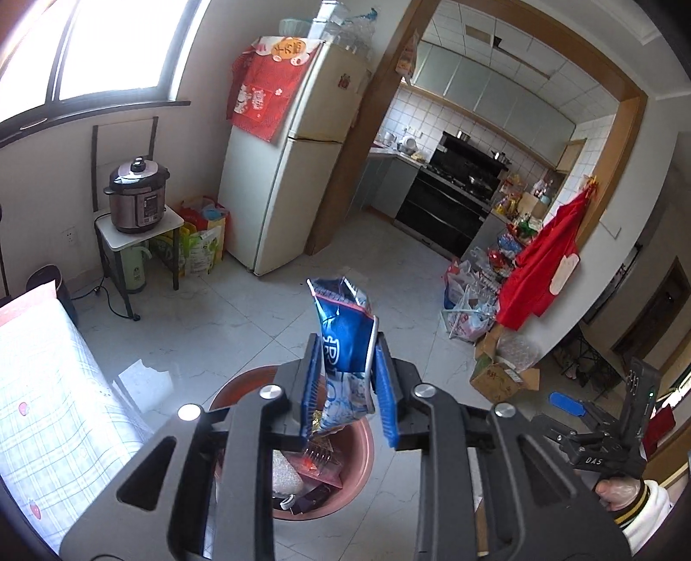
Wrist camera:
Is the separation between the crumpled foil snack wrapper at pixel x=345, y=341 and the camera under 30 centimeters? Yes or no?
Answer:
yes
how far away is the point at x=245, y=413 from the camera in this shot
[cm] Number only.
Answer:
6.6
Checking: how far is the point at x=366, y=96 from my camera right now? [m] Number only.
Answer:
1.333
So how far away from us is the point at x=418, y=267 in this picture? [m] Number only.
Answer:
2.516
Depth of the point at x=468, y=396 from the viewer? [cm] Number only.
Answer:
144.1
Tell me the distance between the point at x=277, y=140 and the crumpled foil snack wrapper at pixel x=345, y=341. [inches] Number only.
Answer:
49.9
